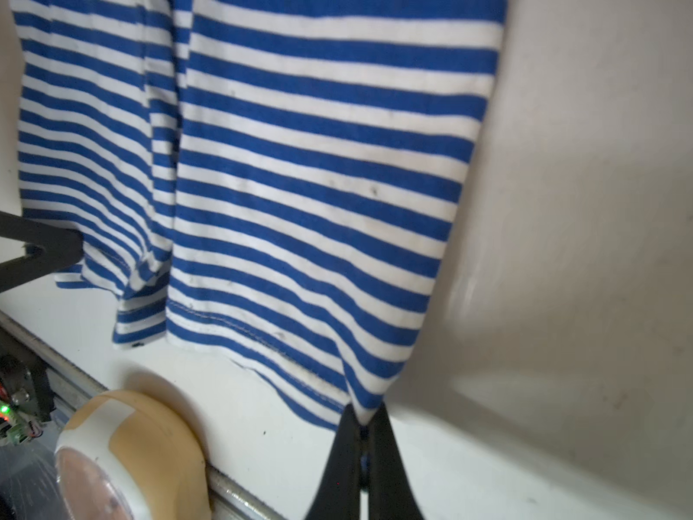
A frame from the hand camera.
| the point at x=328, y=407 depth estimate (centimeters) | 10.6 |
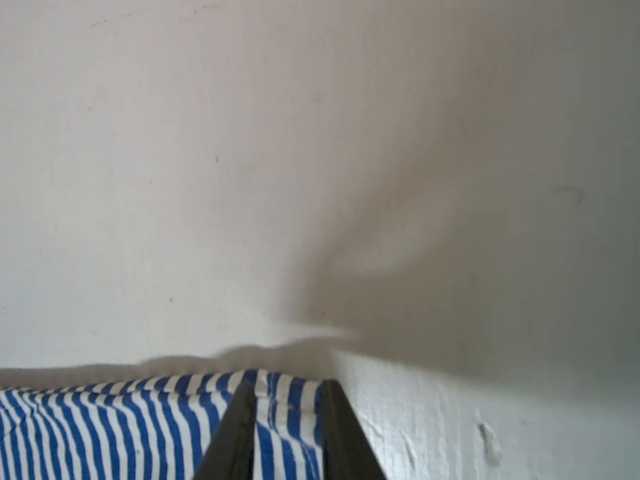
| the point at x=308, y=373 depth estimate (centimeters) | 11.8 |
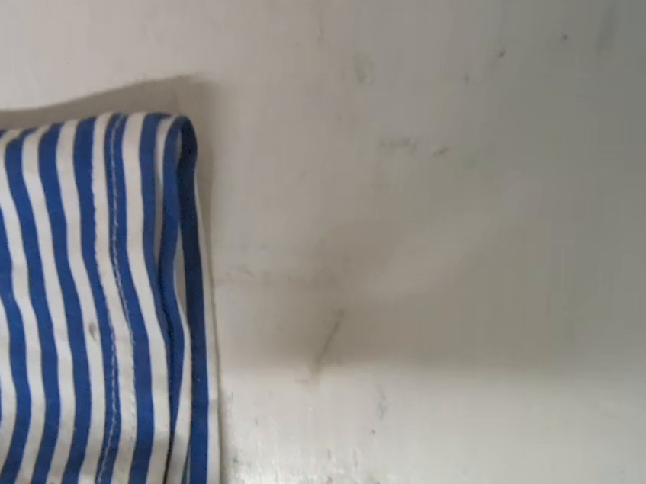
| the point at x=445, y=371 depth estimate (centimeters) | 14.0 |
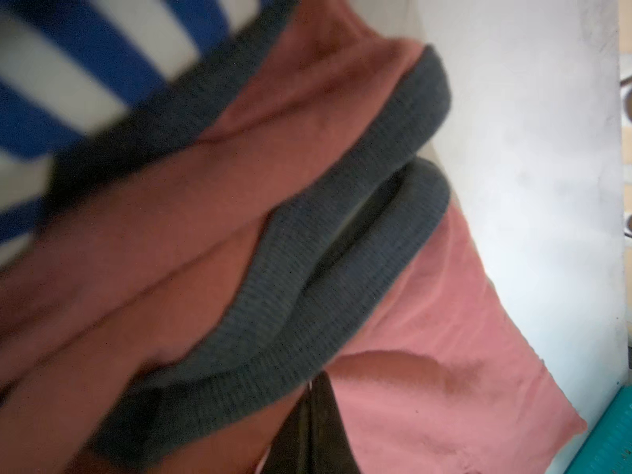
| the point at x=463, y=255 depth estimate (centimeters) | 12.8 |
